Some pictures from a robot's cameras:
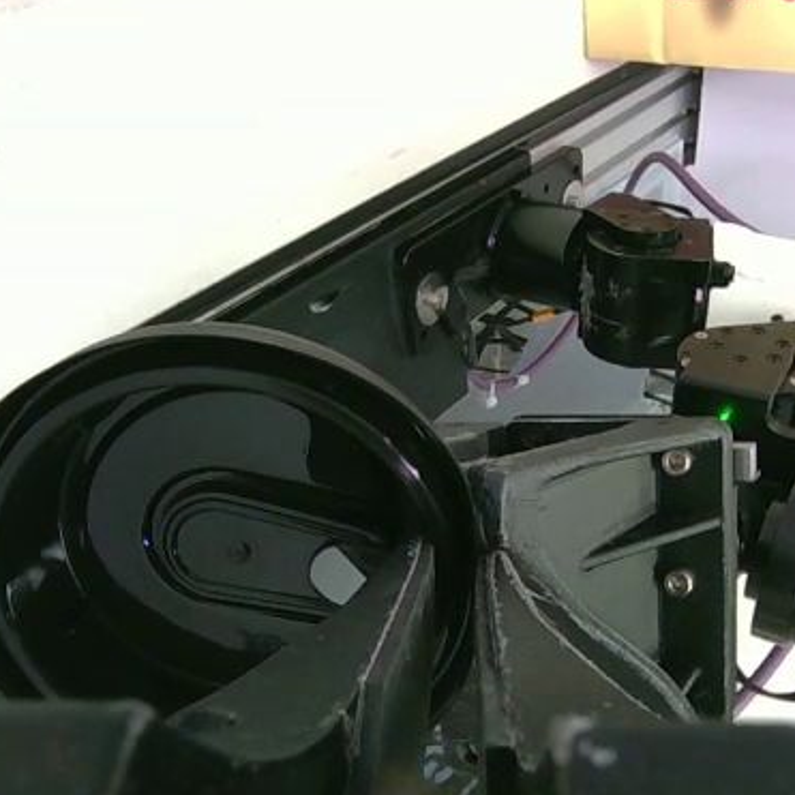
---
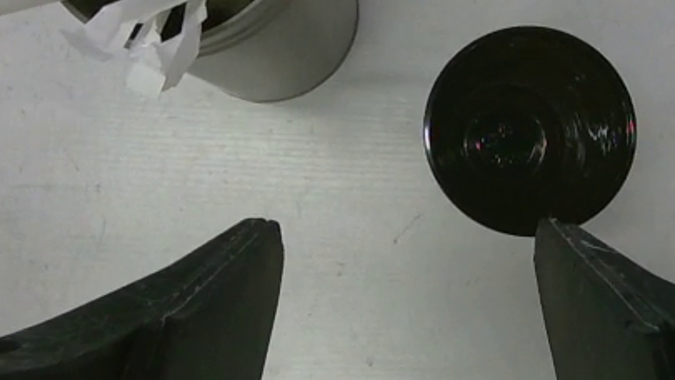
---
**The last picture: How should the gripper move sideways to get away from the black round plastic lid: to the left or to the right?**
Left.

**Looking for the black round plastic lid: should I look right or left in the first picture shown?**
Left.

